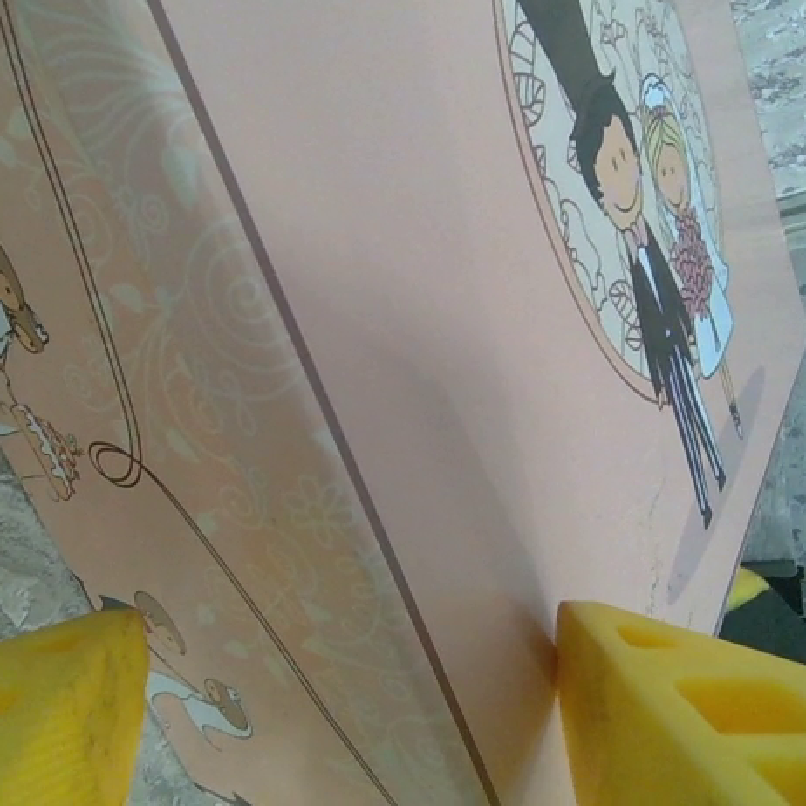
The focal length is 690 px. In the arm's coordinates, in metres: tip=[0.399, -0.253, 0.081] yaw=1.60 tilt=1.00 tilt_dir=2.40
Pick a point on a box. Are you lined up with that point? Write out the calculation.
Box: at (377, 316)
Where the gripper would land, going straight down: (342, 645)
Offset right in the picture ≈ -0.015 m, after correcting for the viewing angle (in raw pixels, the point is right of the landing spot)
Offset up in the picture ≈ 0.038 m
Picture right, in the arm's axes = (cos(yaw), sin(yaw)) = (cos(1.60), sin(1.60)) = (-0.029, 1.000)
Picture up, in the arm's axes = (-sin(yaw), cos(yaw)) = (-1.000, -0.029)
Move = offset right × picture right + offset up × picture up = -0.015 × (-0.029, 1.000) + 0.038 × (-1.000, -0.029) = (-0.038, -0.016) m
New position = tip + move = (0.399, -0.253) + (-0.038, -0.016) = (0.361, -0.269) m
Distance to move = √((-0.038)² + (-0.016)²) = 0.041 m
Lined up (within 0.02 m)? 0.041 ≥ 0.02, so no
